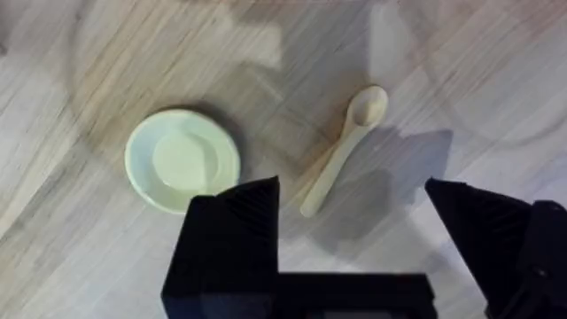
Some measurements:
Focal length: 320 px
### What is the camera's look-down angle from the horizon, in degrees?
68 deg

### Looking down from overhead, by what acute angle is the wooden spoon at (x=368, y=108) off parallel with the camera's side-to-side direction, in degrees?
68 deg

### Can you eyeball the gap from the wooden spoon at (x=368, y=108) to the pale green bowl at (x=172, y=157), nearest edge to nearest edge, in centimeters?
5.5 cm

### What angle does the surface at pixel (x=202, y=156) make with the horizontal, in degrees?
2 deg

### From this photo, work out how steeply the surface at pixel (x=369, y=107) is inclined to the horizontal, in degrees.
4 deg

